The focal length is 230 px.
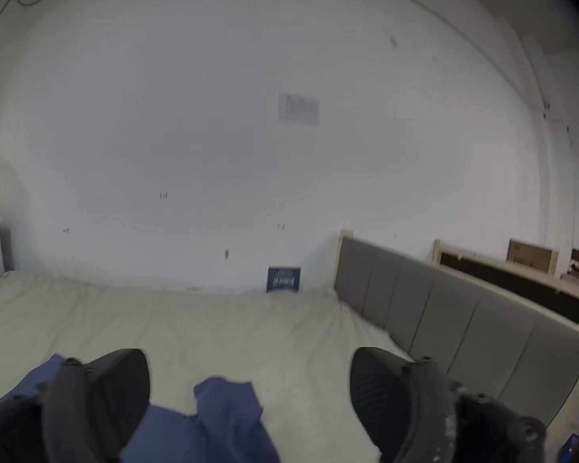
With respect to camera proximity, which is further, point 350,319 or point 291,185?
point 291,185

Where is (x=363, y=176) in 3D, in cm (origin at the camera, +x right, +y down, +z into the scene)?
(43.8, -31.9, 126.8)

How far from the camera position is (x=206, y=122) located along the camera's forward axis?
1.01 m

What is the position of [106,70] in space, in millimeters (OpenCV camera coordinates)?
(-997, -980, 791)

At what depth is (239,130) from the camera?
1064 millimetres

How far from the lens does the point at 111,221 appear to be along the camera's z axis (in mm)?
934

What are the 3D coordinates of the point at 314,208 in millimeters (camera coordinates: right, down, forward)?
(135, -123, 1212)

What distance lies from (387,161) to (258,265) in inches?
39.13

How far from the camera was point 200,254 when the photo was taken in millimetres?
1080

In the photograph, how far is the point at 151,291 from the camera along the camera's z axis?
35.48 inches

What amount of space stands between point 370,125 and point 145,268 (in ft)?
4.97

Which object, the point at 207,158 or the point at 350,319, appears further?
the point at 207,158

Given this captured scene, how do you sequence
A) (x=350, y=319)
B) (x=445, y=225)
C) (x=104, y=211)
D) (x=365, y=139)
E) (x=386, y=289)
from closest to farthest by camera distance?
(x=386, y=289), (x=350, y=319), (x=104, y=211), (x=365, y=139), (x=445, y=225)

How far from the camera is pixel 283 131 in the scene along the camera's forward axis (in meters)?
1.12

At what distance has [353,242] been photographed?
1.05m

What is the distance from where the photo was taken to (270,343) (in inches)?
25.76

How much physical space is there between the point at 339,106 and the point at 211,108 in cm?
70.9

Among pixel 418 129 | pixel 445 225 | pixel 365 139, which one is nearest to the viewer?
pixel 365 139

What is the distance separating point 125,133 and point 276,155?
0.81 metres

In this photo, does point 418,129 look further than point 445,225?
No

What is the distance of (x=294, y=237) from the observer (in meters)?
1.20

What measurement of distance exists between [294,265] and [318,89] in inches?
39.67

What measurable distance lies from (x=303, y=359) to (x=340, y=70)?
1.49 metres
